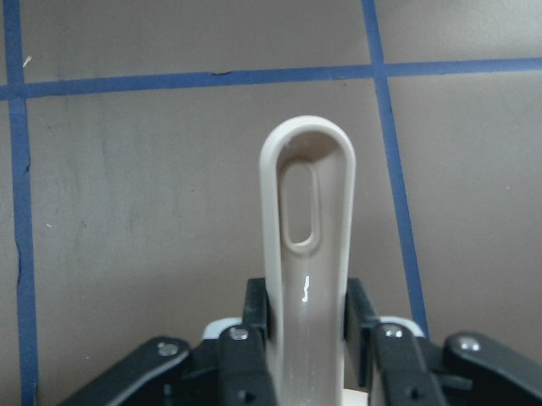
What's the depth to the spot at pixel (79, 113)?
(1) 51.4 cm
(2) 24.9 cm
(2) 24.9 cm

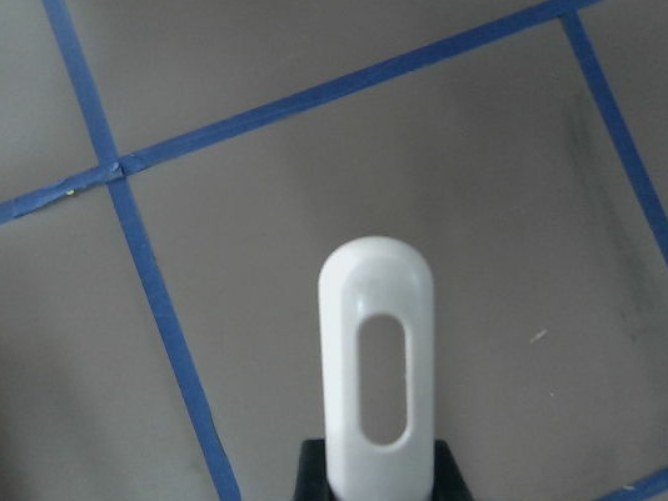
What's the depth to the spot at pixel (499, 6)?
(1) 30.0 cm
(2) 18.4 cm
(1) 30.0 cm

